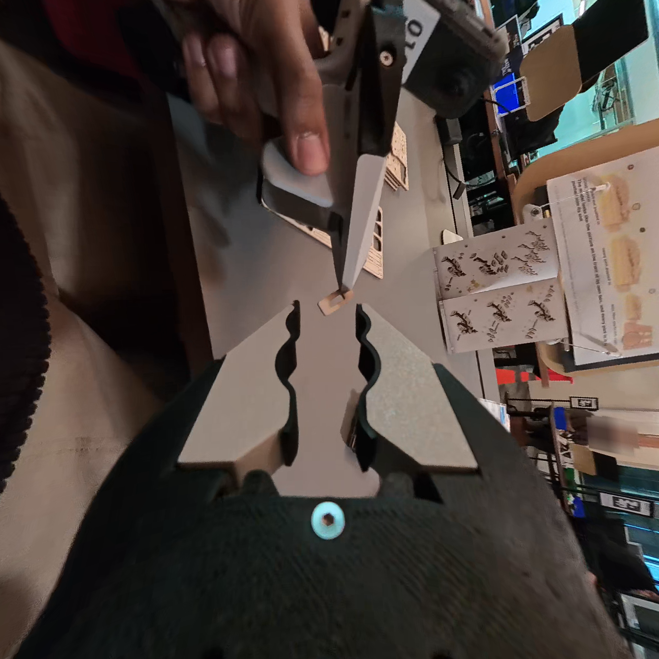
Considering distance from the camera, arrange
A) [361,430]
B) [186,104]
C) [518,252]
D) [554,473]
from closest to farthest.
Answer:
[361,430] < [186,104] < [518,252] < [554,473]

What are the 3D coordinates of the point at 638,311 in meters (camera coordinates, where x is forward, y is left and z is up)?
(0.399, -0.446, 0.026)

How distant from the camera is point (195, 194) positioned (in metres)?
0.16

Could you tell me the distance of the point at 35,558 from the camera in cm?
14.2

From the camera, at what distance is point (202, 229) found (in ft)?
0.52

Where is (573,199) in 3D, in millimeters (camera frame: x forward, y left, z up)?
(394, -348, 186)

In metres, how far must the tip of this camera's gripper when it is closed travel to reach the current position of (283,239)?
0.08

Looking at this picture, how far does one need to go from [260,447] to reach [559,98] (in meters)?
2.24

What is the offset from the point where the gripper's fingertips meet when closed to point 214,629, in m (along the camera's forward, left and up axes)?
(-0.114, 0.016, -0.056)

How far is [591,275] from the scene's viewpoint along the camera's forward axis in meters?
0.40

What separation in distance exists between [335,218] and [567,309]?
0.44m

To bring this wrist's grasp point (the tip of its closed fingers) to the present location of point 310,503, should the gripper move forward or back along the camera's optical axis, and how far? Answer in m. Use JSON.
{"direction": "back", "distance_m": 0.100}

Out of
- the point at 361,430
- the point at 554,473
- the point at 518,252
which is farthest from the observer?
the point at 554,473

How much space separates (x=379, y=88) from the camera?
0.395 ft

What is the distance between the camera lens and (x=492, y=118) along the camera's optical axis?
153.5 cm

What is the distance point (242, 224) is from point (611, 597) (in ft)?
10.86

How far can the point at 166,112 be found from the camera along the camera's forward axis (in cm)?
15.4

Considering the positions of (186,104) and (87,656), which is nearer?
(87,656)

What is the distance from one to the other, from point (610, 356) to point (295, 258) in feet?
1.65

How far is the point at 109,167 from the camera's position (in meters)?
0.20

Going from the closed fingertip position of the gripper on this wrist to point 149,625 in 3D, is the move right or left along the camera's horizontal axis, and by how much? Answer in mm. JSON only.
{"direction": "left", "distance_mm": 25}

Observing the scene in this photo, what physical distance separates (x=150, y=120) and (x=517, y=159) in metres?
2.44

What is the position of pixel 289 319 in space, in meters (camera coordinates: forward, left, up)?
(0.119, 0.017, 0.004)

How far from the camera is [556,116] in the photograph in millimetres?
1681

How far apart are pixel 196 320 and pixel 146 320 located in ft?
0.38

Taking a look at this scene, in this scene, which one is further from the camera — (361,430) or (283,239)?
(283,239)
